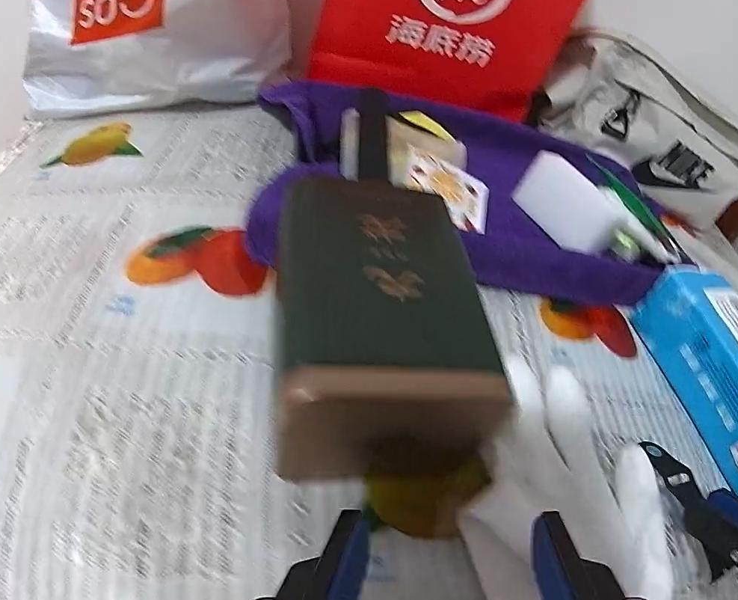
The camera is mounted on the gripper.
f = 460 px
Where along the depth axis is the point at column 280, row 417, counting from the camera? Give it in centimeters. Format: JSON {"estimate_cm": 13.5}
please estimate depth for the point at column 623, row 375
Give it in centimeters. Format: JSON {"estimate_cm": 25.7}
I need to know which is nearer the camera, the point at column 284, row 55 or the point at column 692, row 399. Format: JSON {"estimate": "point at column 692, row 399"}
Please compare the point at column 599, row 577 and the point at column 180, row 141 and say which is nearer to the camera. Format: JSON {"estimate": "point at column 599, row 577"}
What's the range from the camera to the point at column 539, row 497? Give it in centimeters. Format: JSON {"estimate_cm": 16.6}
